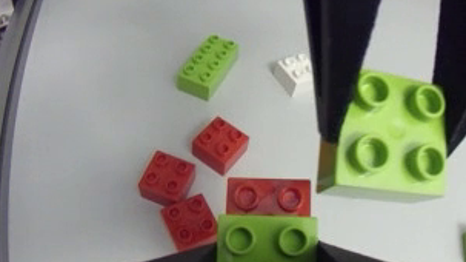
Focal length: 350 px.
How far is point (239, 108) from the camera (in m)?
0.30
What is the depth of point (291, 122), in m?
0.30
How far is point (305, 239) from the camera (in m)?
0.11
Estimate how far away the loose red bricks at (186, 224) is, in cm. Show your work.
Physical size ≈ 3.1 cm
Opposite edges: (169, 232), (212, 215)
Size in the image = sqrt((212 - 169)^2 + (232 - 215)^2) = 46 px
Depth = focal length * physical size / size in the image = 350 * 3.1 / 46 = 23.6 cm
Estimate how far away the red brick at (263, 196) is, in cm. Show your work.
Physical size ≈ 3.1 cm
Opposite edges: (226, 195), (309, 198)
Size in the image = sqrt((309 - 226)^2 + (198 - 195)^2) = 83 px
Depth = focal length * physical size / size in the image = 350 * 3.1 / 83 = 13.1 cm
